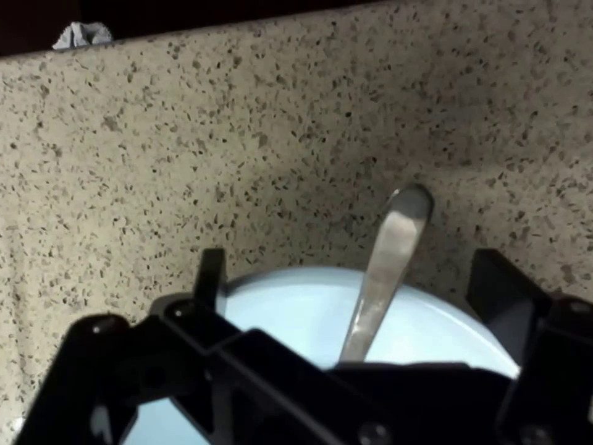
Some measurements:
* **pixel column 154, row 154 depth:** 238 mm.
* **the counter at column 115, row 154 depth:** 238 mm.
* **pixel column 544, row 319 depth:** 116 mm.
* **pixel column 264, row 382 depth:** 83 mm.
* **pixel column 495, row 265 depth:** 148 mm.
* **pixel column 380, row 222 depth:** 235 mm.
